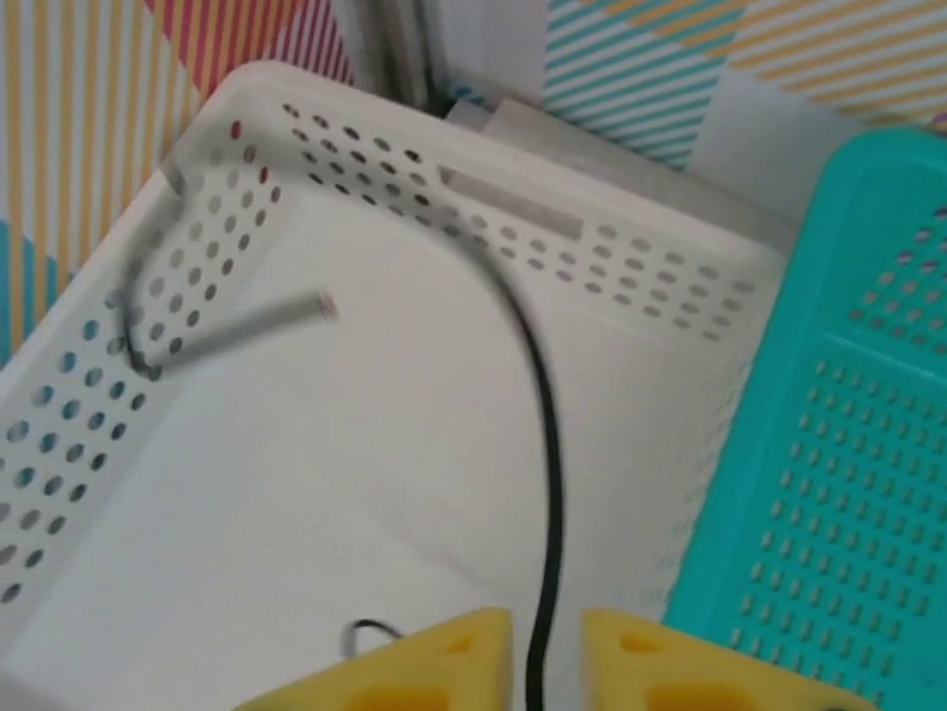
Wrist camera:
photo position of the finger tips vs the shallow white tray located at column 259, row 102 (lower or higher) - lower
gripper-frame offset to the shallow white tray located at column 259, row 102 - left: 0.120 m / up: 0.056 m / forward: 0.242 m
